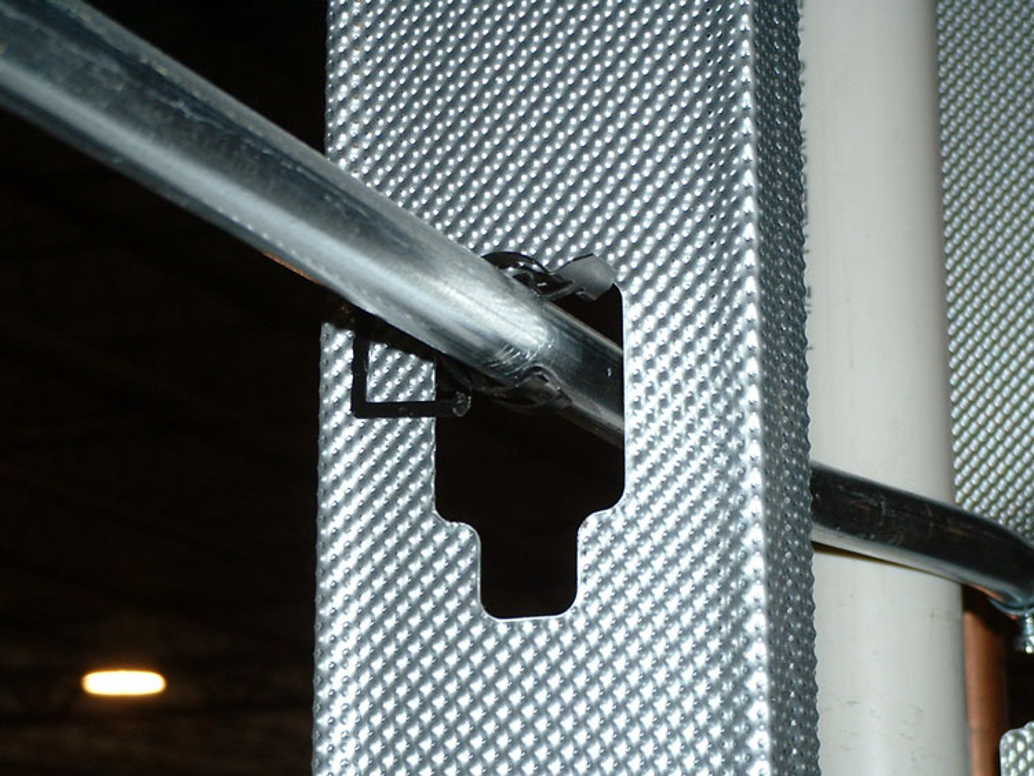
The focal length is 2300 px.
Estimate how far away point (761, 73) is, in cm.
45.5
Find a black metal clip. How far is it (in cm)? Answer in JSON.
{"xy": [397, 408], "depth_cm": 45.8}
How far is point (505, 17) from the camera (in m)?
0.459
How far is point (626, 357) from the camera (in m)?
0.454
